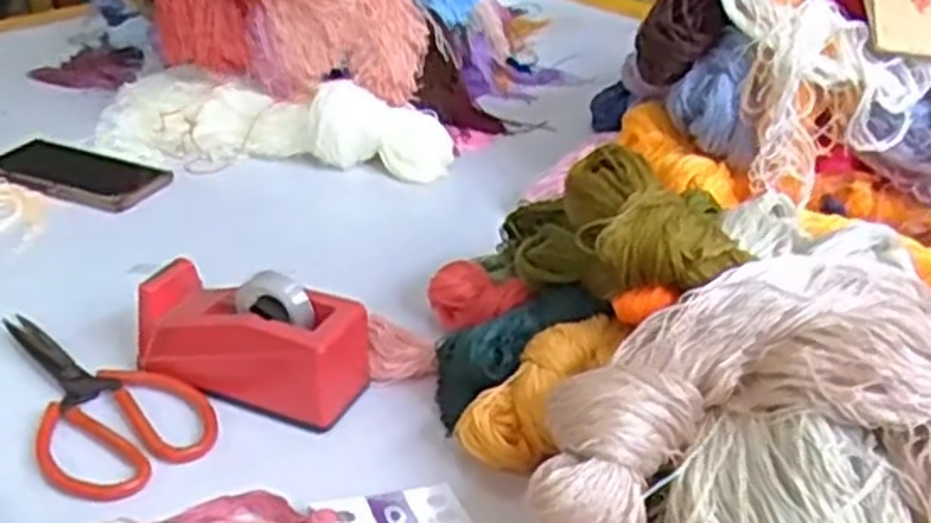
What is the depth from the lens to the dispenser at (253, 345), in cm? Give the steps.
Edges: (137, 319), (369, 376)
True size parallel to the image plane ≈ 15.5 cm
Size in the image = √((369 − 137)² + (376 − 319)²) = 239 px
Focal length ≈ 980 px
Depth = focal length × true size / size in the image = 980 × 15.5 / 239 = 63.6 cm
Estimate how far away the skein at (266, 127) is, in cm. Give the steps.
Edges: (100, 116), (453, 140)
True size parallel to the image plane ≈ 34.2 cm
Size in the image = √((453 − 100)² + (140 − 116)²) = 354 px
Depth = focal length × true size / size in the image = 980 × 34.2 / 354 = 94.7 cm
